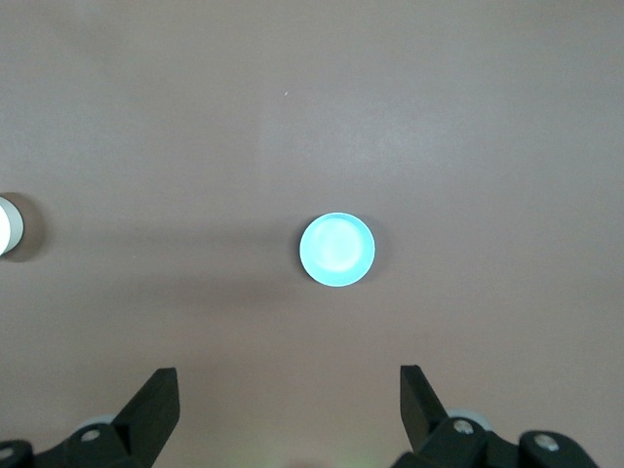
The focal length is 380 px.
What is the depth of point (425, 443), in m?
0.105
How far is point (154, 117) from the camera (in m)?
0.608
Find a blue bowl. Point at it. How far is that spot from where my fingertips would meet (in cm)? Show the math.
Where the fingertips would meet: pixel (289, 372), depth ≈ 16.4 cm
Blue bowl: pixel (336, 249), depth ≈ 63.2 cm
Ahead = object depth - fingertip depth = 63.2 - 16.4 = 46.8 cm
Right of the fingertips ≈ 4.8 cm
Down from the fingertips ≈ -3.7 cm
Distance = sqrt(ahead^2 + right^2 + down^2) = sqrt(46.8^2 + 4.8^2 + (-3.7)^2) = 47.2 cm
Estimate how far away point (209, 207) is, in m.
0.629
